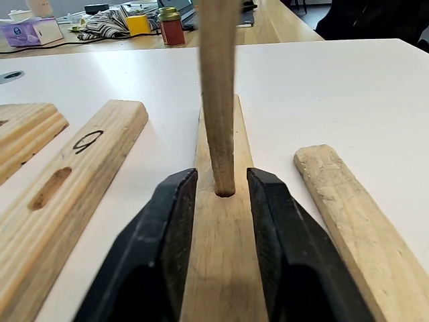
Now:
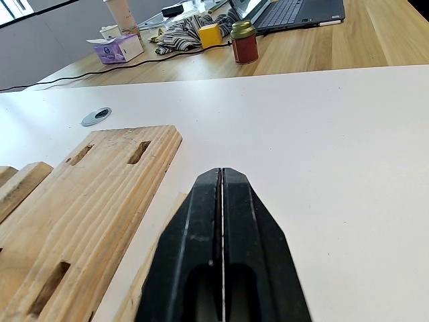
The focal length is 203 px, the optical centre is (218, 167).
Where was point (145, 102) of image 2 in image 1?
[67, 66]
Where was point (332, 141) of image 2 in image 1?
[245, 81]
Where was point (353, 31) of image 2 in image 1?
[259, 31]
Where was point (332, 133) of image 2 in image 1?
[244, 77]
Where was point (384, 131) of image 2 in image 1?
[279, 75]
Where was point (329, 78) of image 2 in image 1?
[242, 51]
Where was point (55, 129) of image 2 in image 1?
out of view
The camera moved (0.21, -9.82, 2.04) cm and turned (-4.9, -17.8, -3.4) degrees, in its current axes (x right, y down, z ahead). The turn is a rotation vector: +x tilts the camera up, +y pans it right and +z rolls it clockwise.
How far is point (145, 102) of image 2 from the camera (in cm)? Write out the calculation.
Same point in image 1: (67, 66)
Lens distortion: small
With the camera's turn undone = (67, 66) rotated by (4.9, 17.8, 3.4) degrees = (150, 55)
Shift in y = 55 - 102 = -47 px
Pixels from centre = 55 - 167 = -112 px
Depth = (focal length × move down - pixels from centre × move ahead) / shift = (203 × (-9.82) - (-112) × 2.04) / (-47) = (-1993.46 - (-228.48)) / (-47) = -1764.98 / (-47) = 37.6 cm
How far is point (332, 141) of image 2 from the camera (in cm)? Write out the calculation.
Same point in image 1: (245, 81)
Lens distortion: small
With the camera's turn undone = (245, 81) rotated by (4.9, 17.8, 3.4) degrees = (324, 53)
Shift in y = 53 - 141 = -88 px
Pixels from centre = 53 - 167 = -114 px
Depth = (focal length × move down - pixels from centre × move ahead) / shift = (203 × (-9.82) - (-114) × 2.04) / (-88) = (-1993.46 - (-232.56)) / (-88) = -1760.9 / (-88) = 20.0 cm
